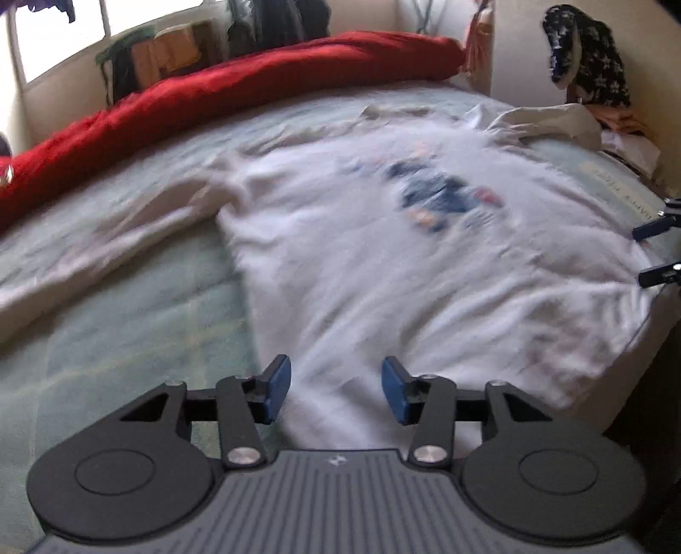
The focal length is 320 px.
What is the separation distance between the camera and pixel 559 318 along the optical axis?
0.178 m

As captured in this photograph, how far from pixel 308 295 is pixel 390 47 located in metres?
0.849

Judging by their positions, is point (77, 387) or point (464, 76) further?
point (464, 76)

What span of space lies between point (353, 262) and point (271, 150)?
26.7 centimetres

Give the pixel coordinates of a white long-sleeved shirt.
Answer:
(383, 256)

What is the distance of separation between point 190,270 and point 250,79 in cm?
57.6

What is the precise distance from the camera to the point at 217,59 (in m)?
1.392

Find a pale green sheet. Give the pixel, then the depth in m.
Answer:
(128, 341), 0.196 m

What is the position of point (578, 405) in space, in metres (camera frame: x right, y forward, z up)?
(0.145, 0.140, -0.071)

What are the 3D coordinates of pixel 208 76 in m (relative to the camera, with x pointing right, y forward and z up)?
(-0.317, 0.604, 0.517)

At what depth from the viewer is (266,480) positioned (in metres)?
0.053

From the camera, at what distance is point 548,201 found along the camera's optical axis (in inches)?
10.90

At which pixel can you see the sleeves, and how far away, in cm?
(107,243), 28.3 cm

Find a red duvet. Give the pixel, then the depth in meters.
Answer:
[213, 98], 0.569 meters

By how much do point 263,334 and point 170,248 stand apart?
0.149m

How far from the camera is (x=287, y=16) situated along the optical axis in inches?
41.82

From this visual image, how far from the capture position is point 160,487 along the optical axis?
4.5 cm

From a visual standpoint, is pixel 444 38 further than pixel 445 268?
Yes

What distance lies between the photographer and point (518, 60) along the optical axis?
122.7 centimetres

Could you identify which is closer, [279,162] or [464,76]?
[279,162]

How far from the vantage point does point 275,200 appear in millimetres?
294
